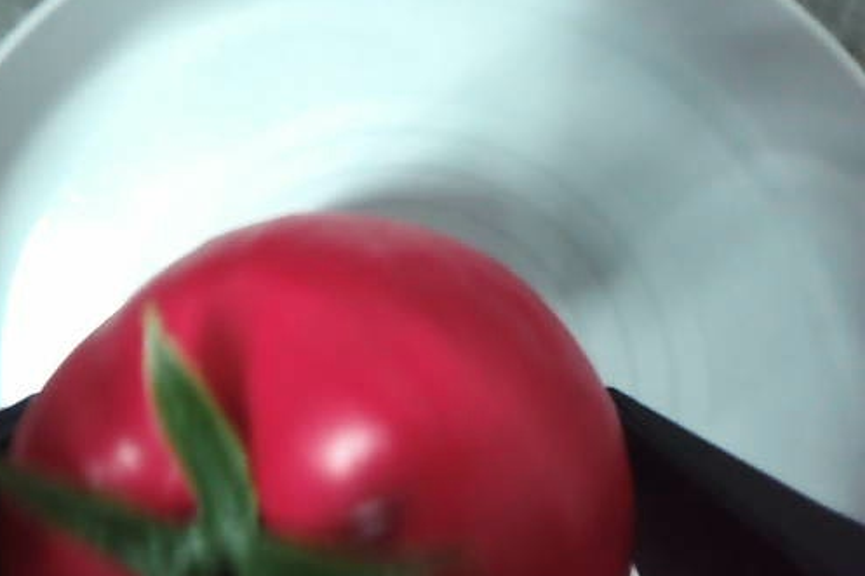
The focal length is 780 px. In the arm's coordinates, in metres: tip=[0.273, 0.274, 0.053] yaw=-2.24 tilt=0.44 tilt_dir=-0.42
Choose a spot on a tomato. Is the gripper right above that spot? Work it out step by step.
Tomato: at (418, 413)
Where the gripper would land: (328, 415)
Offset right in the picture ≈ 0.013 m
Offset up in the picture ≈ 0.011 m
Picture right, in the arm's axes = (cos(yaw), sin(yaw)) = (cos(-2.24), sin(-2.24)) = (-0.620, -0.784)
Picture up, in the arm's axes = (-sin(yaw), cos(yaw)) = (0.784, -0.620)
Move = offset right × picture right + offset up × picture up = 0.013 × (-0.620, -0.784) + 0.011 × (0.784, -0.620) = (0.001, -0.017) m
Goal = tip + move = (0.273, 0.274) + (0.001, -0.017) = (0.274, 0.257) m
Length of the move = √(0.001² + (-0.017)²) = 0.017 m
Lined up (within 0.02 m)? 0.017 < 0.02, so yes
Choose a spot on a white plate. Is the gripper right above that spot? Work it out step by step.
White plate: at (507, 60)
Where the gripper would land: (328, 415)
Offset right in the picture ≈ 0.030 m
Offset up in the picture ≈ 0.061 m
Picture right, in the arm's axes = (cos(yaw), sin(yaw)) = (cos(-2.24), sin(-2.24)) = (-0.620, -0.784)
Picture up, in the arm's axes = (-sin(yaw), cos(yaw)) = (0.784, -0.620)
Move = offset right × picture right + offset up × picture up = 0.030 × (-0.620, -0.784) + 0.061 × (0.784, -0.620) = (0.029, -0.061) m
Goal = tip + move = (0.273, 0.274) + (0.029, -0.061) = (0.302, 0.213) m
Length of the move = √(0.029² + (-0.061)²) = 0.068 m
Lined up (within 0.02 m)? 0.068 ≥ 0.02, so no
